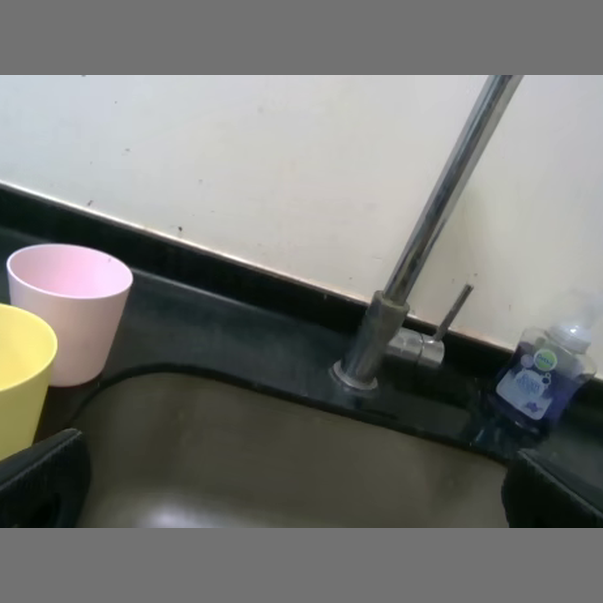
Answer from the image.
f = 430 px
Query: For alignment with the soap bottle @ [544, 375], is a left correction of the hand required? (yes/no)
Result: No.
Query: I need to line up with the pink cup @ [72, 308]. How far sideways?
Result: 14.9 cm left.
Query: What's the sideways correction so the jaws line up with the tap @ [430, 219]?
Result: 10.7 cm right.
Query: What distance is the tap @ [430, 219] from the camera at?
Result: Approx. 36.3 cm.
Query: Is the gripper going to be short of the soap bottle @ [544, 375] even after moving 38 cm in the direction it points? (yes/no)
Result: No.
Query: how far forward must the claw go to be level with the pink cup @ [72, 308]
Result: Approx. 17.3 cm.
